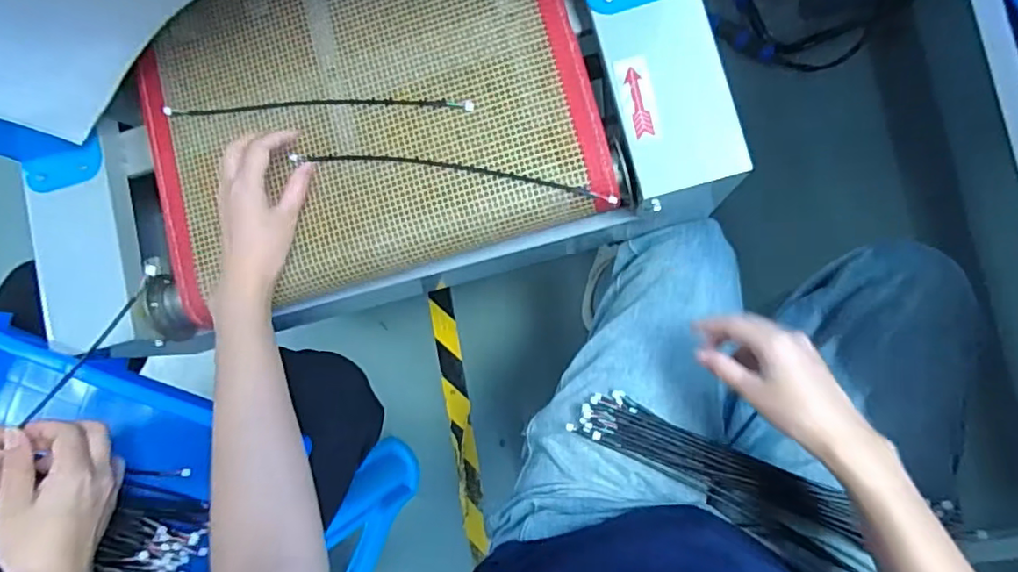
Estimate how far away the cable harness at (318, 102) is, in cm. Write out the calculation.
Opposite edges: (162, 110), (474, 102)
Real size ≈ 27.3 cm
Size in the image = sqrt((474 - 162)^2 + (110 - 102)^2) = 312 px
Focal length ≈ 580 px
Depth = focal length * real size / size in the image = 580 * 27.3 / 312 = 50.8 cm
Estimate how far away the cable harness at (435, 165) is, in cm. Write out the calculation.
Opposite edges: (286, 153), (613, 196)
Real size ≈ 27.6 cm
Size in the image = sqrt((613 - 286)^2 + (196 - 153)^2) = 330 px
Depth = focal length * real size / size in the image = 580 * 27.6 / 330 = 48.5 cm
